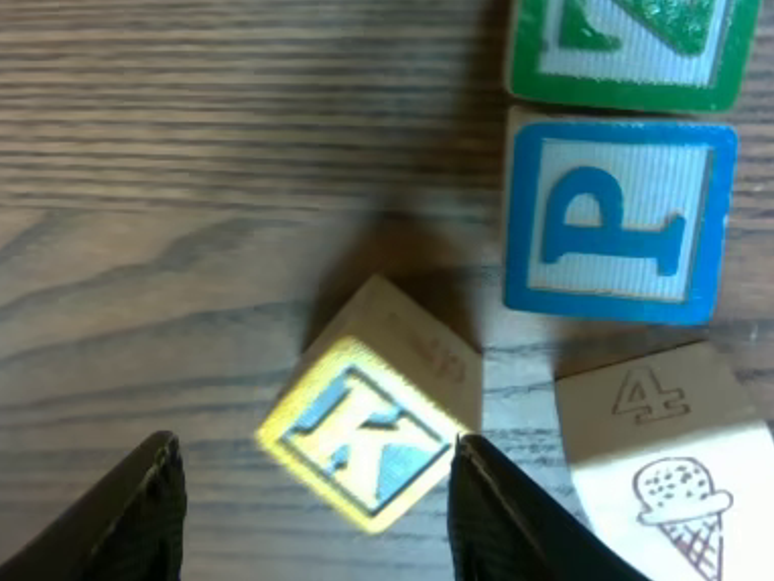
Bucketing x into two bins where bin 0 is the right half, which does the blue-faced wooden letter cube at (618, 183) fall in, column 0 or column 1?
Column 0
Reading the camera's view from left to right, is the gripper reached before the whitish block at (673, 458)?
Yes
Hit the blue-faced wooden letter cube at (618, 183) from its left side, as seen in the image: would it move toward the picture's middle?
No
